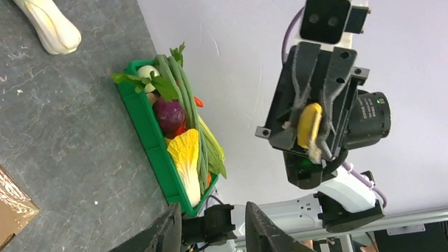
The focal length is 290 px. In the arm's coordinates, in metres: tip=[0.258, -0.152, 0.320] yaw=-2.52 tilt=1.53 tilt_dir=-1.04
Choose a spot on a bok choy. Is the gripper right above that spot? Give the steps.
Bok choy: at (49, 26)
Spot straight below the gripper: left of the picture
Gap right in the picture ≈ -0.024 m (measured in the arm's xy plane; from this camera angle, the point appears right of the landing spot)
Gap up in the picture ≈ 0.358 m
Picture right, in the arm's axes = (cos(yaw), sin(yaw)) = (cos(-2.52), sin(-2.52)) = (-0.813, -0.582)
Picture up, in the arm's axes = (-sin(yaw), cos(yaw)) = (0.582, -0.813)
Move = gap right * picture right + gap up * picture up = -0.024 * (-0.813, -0.582) + 0.358 * (0.582, -0.813) = (0.228, -0.277) m
New position = tip + move = (0.258, -0.152) + (0.228, -0.277) = (0.486, -0.429) m
Length of the move = sqrt(0.228^2 + (-0.277)^2) = 0.359 m
Lined up (within 0.02 m)? 0.359 >= 0.02, so no
